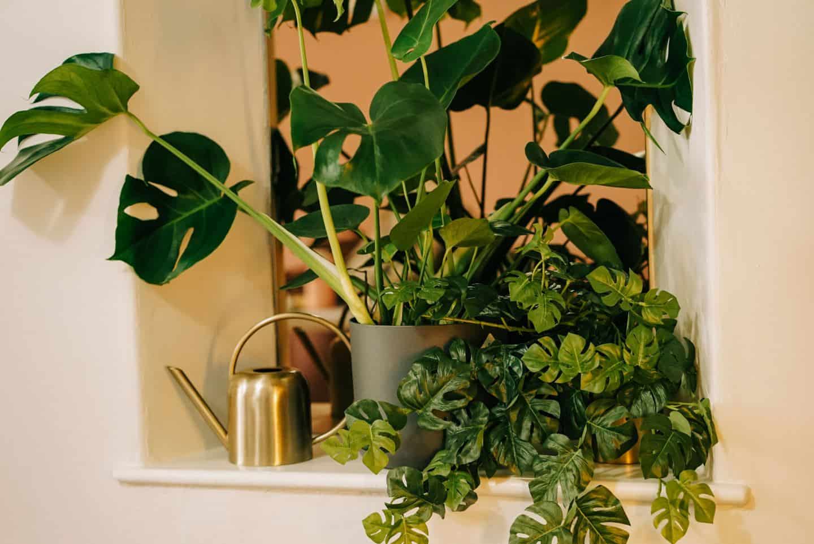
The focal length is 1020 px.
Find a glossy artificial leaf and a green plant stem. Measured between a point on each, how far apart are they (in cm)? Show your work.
Glossy artificial leaf: pixel (380, 138), depth ≈ 128.7 cm
Green plant stem: pixel (275, 229), depth ≈ 159.9 cm
Offset across the image ≈ 20.1 cm
Depth offset = 159.9 − 128.7 = 31.2 cm
Straight-line distance = √(offset across the image² + depth offset²) = √(20.1² + 31.2²) = 37.1 cm
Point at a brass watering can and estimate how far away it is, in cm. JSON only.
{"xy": [264, 408], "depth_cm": 162.8}
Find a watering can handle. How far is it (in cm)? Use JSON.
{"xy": [284, 318], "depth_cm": 168.3}
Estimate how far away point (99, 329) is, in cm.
166.4
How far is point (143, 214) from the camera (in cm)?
166.0
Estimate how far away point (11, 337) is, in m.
1.712
